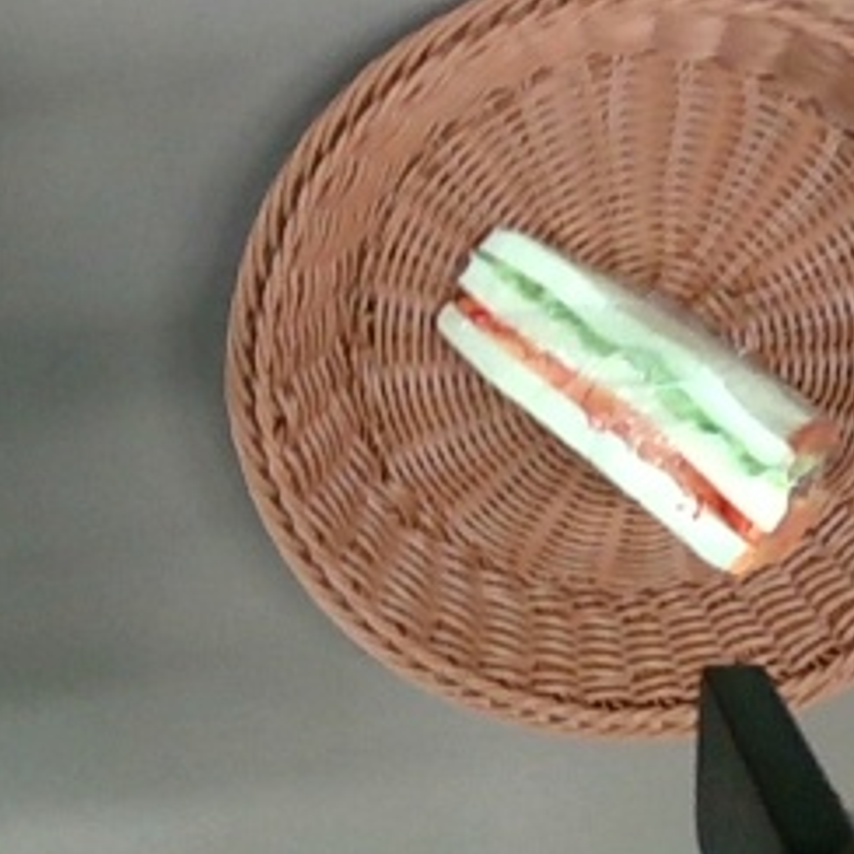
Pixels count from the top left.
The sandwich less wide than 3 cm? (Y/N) N
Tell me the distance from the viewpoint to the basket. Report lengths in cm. 52.7 cm
